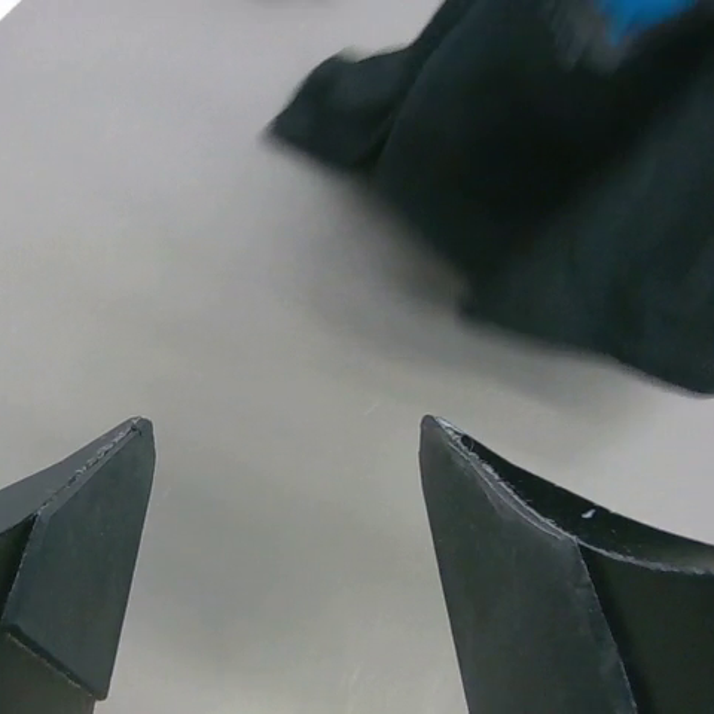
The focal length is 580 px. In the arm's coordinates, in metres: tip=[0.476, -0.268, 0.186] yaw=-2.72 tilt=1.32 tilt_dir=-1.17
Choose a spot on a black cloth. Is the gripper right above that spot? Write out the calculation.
Black cloth: pixel (601, 237)
Spot straight below the gripper: (265, 533)
Error right in the picture ≈ 0.137 m
Error up in the picture ≈ 0.106 m
Picture right, in the arm's axes = (cos(yaw), sin(yaw)) = (cos(-2.72), sin(-2.72)) = (-0.912, -0.409)
Picture up, in the arm's axes = (-sin(yaw), cos(yaw)) = (0.409, -0.912)
Move = error right · picture right + error up · picture up = 0.137 · (-0.912, -0.409) + 0.106 · (0.409, -0.912) = (-0.082, -0.153) m
New position = tip + move = (0.476, -0.268) + (-0.082, -0.153) = (0.394, -0.421) m
Length of the move = √((-0.082)² + (-0.153)²) = 0.174 m
Lined up (within 0.02 m)? 0.174 ≥ 0.02, so no
